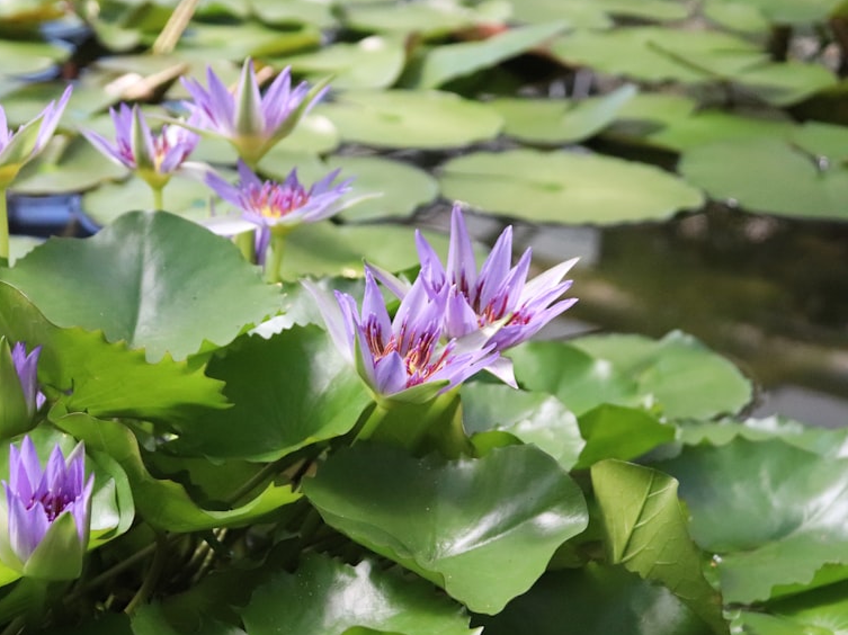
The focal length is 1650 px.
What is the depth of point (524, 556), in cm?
111.0
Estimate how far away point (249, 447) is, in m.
1.185
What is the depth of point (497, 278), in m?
1.199
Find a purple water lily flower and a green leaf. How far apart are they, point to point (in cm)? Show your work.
Purple water lily flower: pixel (402, 342), depth: about 114.8 cm
Green leaf: pixel (77, 357), depth: about 113.7 cm
Gap in the image plane: about 22.6 cm
Depth gap = 114.8 - 113.7 = 1.1 cm
Total distance = sqrt(gap in the image plane^2 + depth gap^2) = sqrt(22.6^2 + 1.1^2) = 22.6 cm
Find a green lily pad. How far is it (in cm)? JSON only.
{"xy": [148, 285], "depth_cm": 129.5}
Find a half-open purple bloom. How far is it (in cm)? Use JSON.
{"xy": [490, 292], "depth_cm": 119.8}
